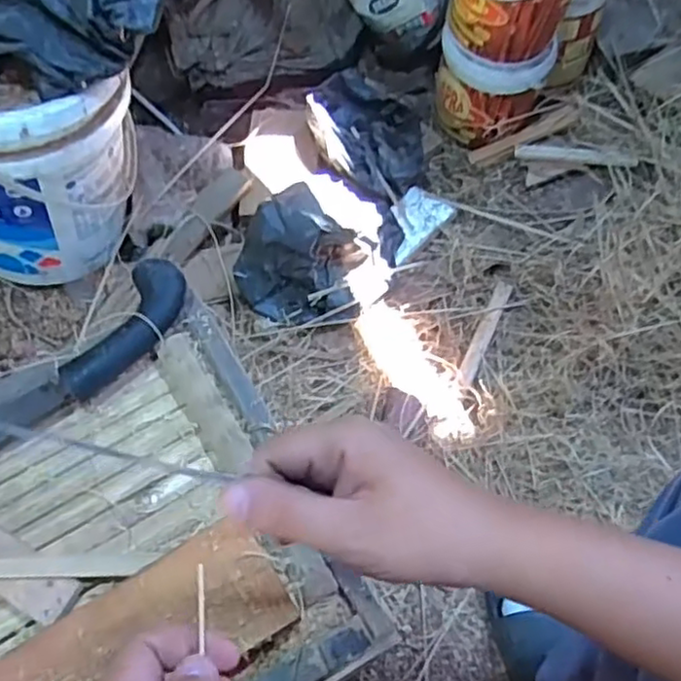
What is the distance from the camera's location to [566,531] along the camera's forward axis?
0.31 m

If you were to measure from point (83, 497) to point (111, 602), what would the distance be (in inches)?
3.74

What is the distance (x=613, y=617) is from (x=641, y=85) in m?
1.06

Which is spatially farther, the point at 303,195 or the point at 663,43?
the point at 663,43

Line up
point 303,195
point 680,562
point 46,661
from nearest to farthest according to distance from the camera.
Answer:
point 680,562
point 46,661
point 303,195

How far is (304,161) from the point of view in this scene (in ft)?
3.74

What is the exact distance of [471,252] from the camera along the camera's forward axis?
1.05 meters

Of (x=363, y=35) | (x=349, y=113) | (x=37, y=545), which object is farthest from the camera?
(x=363, y=35)

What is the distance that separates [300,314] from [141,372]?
44.0cm

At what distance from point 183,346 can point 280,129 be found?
68.6cm

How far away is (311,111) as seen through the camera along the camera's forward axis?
1.07 m

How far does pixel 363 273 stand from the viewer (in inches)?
39.89

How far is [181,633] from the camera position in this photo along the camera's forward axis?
0.987 ft

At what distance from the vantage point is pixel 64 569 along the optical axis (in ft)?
1.60

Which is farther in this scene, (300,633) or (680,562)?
(300,633)

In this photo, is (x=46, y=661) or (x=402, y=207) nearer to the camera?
(x=46, y=661)

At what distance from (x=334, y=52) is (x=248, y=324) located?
0.56m

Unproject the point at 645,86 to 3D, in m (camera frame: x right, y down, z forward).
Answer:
(0.507, -0.422, 1.119)

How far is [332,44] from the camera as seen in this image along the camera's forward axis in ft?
4.04

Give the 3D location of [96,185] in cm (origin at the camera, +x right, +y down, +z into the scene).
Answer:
(-33.4, -21.2, 93.2)

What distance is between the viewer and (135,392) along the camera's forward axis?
0.57 metres

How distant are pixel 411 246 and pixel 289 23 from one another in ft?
1.68

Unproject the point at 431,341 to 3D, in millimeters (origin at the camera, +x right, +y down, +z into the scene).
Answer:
(138, 3, 1018)
